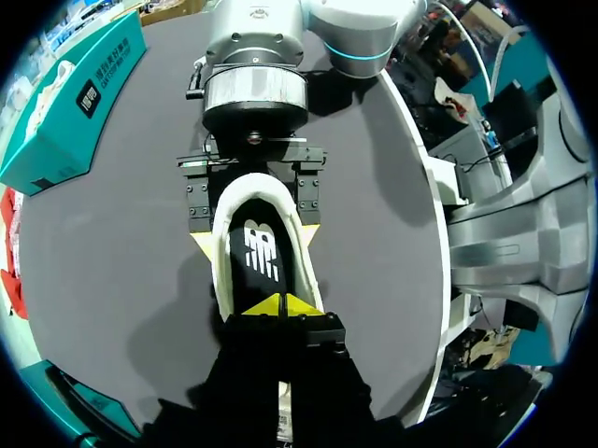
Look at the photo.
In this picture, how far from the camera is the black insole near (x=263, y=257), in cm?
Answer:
17.9 cm
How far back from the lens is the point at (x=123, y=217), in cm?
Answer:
19.1 cm
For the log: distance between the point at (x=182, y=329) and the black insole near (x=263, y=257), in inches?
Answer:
5.7 in
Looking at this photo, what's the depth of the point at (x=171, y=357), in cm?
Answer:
17.3 cm
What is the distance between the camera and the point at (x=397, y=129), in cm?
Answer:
32.6 cm
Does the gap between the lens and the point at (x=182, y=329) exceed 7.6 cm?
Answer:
yes
